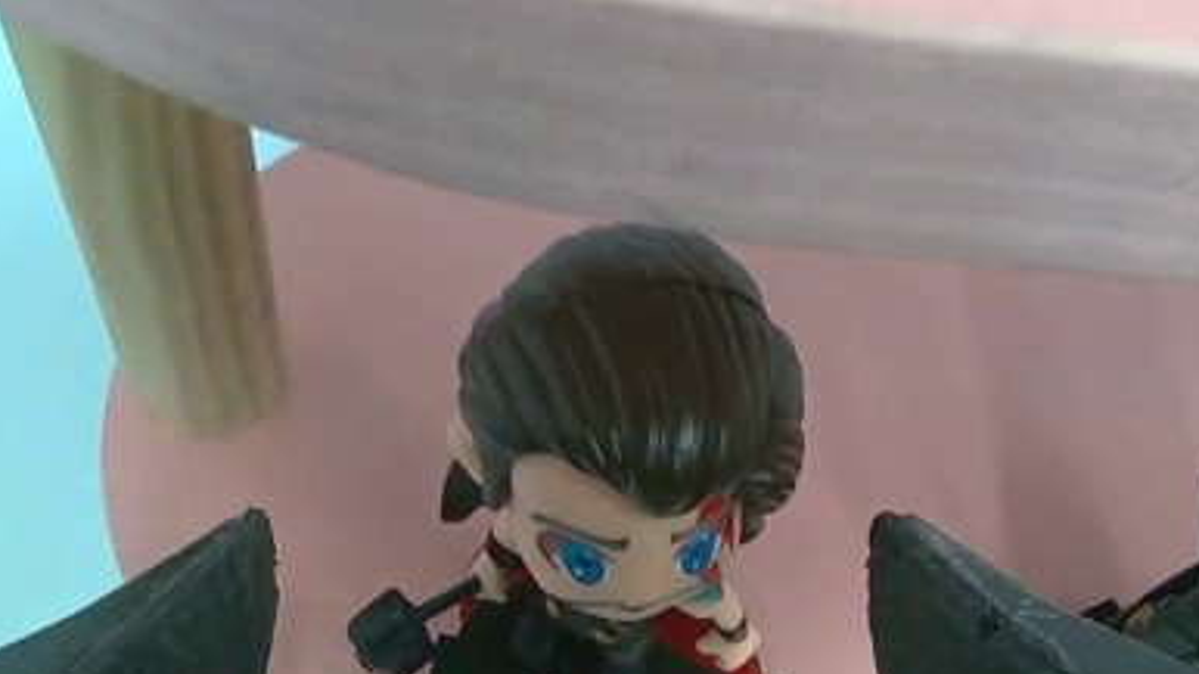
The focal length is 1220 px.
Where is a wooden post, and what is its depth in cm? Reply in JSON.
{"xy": [159, 191], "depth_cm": 17.7}
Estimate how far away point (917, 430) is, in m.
0.248
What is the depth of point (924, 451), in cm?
24.5
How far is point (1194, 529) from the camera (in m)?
0.242
